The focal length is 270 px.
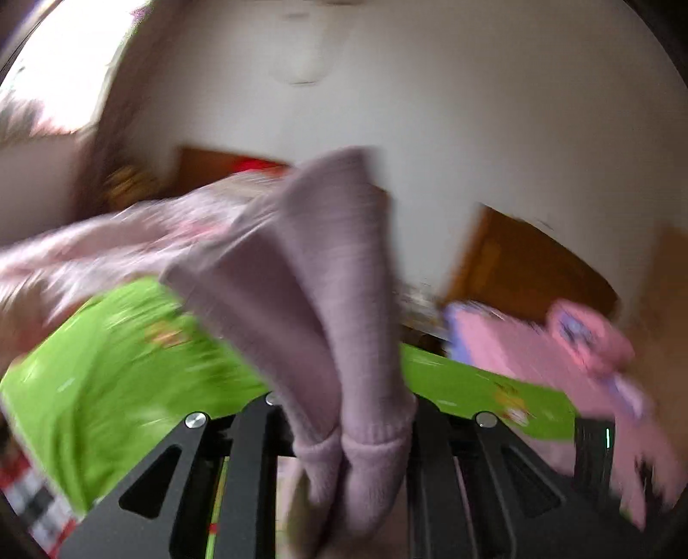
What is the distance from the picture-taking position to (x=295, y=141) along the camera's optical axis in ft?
4.744

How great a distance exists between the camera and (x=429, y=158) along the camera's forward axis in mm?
1408

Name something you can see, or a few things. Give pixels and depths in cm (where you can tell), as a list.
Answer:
- pale pink floral quilt (107, 249)
- mauve knit pants (327, 300): 6.2 cm
- pink blanket (538, 344): 115.0 cm

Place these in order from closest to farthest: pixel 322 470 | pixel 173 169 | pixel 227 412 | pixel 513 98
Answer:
1. pixel 322 470
2. pixel 227 412
3. pixel 513 98
4. pixel 173 169

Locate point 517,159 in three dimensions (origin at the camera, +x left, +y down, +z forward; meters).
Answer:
(-1.143, -0.812, 1.324)

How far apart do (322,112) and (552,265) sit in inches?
71.44

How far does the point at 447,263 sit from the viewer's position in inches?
63.27

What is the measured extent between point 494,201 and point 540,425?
1437mm

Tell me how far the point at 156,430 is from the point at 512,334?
1446 millimetres

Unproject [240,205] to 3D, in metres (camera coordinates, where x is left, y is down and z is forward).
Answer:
(0.481, -0.368, 1.154)

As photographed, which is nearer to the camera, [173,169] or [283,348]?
[283,348]

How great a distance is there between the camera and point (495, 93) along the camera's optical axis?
118.6 centimetres

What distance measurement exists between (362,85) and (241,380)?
166.0cm

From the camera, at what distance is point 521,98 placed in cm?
115.9

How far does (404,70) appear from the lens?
121.9cm

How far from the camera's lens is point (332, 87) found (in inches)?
51.28

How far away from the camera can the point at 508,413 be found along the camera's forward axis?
426 mm

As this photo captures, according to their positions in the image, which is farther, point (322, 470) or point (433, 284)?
point (433, 284)
